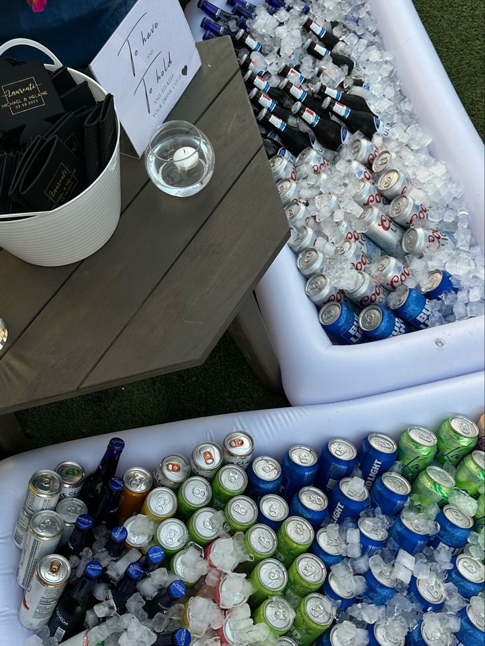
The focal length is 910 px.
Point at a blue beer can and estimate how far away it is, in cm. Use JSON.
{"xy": [335, 463], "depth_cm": 143.5}
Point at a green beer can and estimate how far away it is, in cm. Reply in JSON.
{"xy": [416, 450], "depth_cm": 145.1}
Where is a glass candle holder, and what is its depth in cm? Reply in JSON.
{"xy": [179, 159], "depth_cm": 124.0}
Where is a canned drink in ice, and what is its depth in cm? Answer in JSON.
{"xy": [39, 542], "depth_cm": 129.7}
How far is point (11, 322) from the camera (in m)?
1.23
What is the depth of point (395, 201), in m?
1.69
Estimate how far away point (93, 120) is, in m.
1.13
